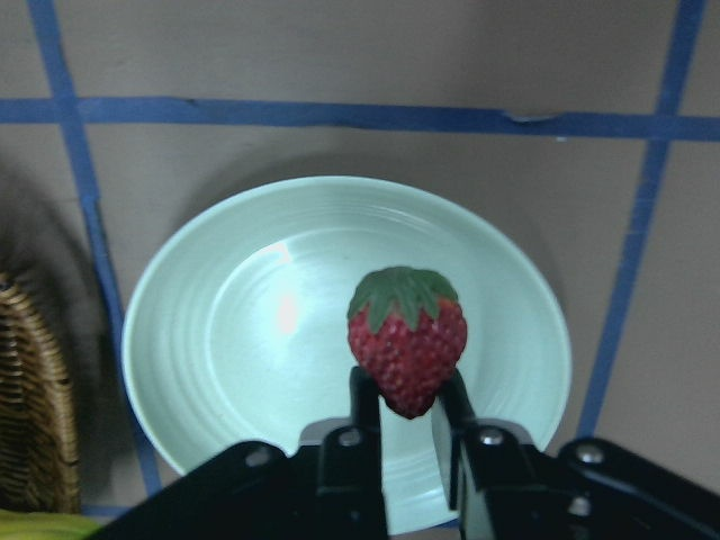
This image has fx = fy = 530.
Determine whether the plate or the strawberry is closer to the camera.
Answer: Looks like the strawberry.
Ignore everything else; how wide is the strawberry?
Answer: The strawberry: about 0.031m.
